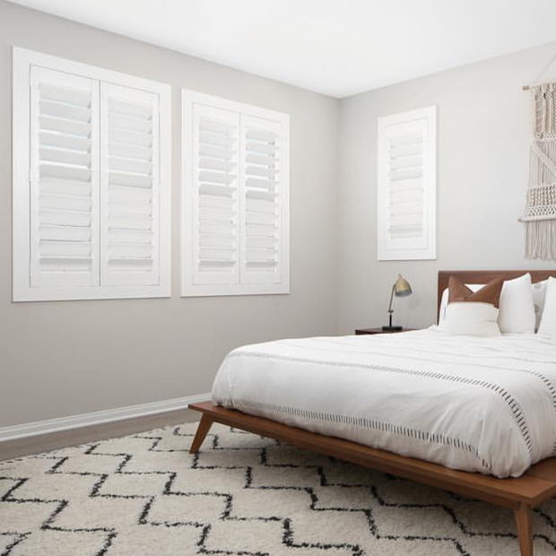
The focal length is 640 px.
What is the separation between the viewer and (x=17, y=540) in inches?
89.0

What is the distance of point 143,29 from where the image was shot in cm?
406

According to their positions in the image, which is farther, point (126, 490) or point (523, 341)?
point (523, 341)

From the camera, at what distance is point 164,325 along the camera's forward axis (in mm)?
4414

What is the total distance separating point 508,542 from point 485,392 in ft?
1.71

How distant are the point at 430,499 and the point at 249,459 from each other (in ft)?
3.15

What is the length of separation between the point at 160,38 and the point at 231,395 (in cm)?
244

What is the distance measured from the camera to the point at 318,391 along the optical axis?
9.05ft

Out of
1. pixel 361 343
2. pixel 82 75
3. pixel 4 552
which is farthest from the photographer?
pixel 82 75

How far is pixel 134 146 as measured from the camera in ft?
13.8

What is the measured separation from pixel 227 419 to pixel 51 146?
1.96 meters

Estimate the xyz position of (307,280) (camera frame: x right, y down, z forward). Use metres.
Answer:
(0.24, 0.02, 5.37)

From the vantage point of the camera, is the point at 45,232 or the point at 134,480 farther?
the point at 45,232

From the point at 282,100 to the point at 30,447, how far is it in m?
3.17

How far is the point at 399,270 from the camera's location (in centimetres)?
516

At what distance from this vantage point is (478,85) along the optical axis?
4.64m

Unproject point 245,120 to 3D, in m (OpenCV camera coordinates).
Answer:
(-0.25, -1.19, 4.86)

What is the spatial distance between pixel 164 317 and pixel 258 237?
1017mm

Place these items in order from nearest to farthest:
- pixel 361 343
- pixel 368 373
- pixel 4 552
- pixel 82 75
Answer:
pixel 4 552, pixel 368 373, pixel 361 343, pixel 82 75

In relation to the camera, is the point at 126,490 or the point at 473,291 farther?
the point at 473,291

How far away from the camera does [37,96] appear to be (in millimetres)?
3764

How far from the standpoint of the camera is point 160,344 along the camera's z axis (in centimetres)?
440

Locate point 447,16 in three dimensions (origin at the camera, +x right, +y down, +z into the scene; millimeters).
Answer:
(1017, -1565, 3850)
